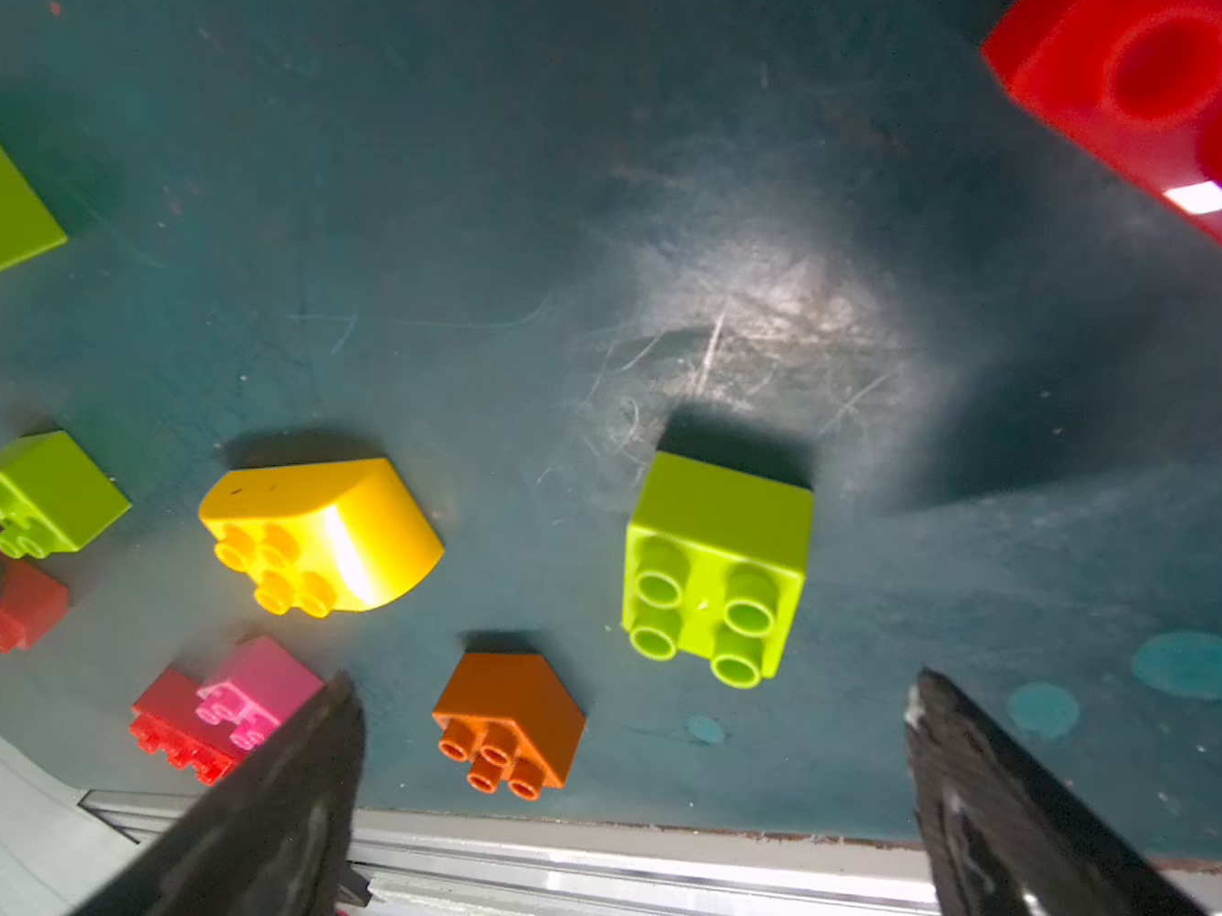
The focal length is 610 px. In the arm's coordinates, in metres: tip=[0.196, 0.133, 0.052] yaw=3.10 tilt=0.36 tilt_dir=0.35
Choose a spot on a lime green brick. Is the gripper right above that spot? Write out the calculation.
Lime green brick: pixel (717, 569)
Going straight down, the gripper lands at: (659, 605)
Offset right in the picture ~ 0.009 m
Offset up in the picture ~ 0.008 m
Picture right, in the arm's axes = (cos(yaw), sin(yaw)) = (cos(3.10), sin(3.10)) = (-0.999, 0.042)
Picture up, in the arm's axes = (-sin(yaw), cos(yaw)) = (-0.042, -0.999)
Move = offset right * picture right + offset up * picture up = 0.009 * (-0.999, 0.042) + 0.008 * (-0.042, -0.999) = (-0.009, -0.008) m
Target = tip + move = (0.196, 0.133) + (-0.009, -0.008) = (0.187, 0.125) m
Distance to move = sqrt((-0.009)**2 + (-0.008)**2) = 0.012 m
Lined up (within 0.02 m)? 0.012 < 0.02, so yes
